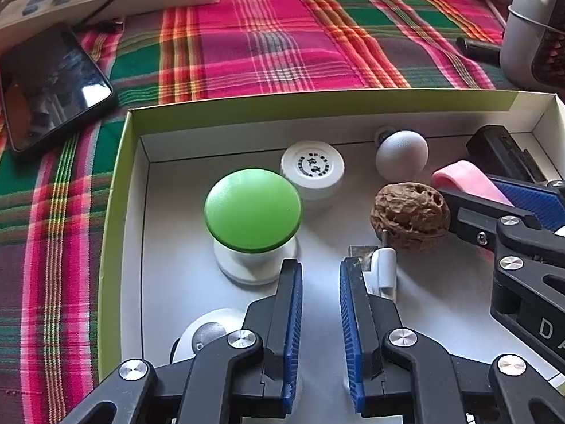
If a box is put right beside the walnut on its left-hand side in the picture, is it horizontally closer to the green knob than the walnut is? Return JSON.
Answer:
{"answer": "yes"}
If this shot were printed on clear film and looked at from the back, would the walnut appear on the left or right of the green knob? Return JSON.
Answer:
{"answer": "left"}
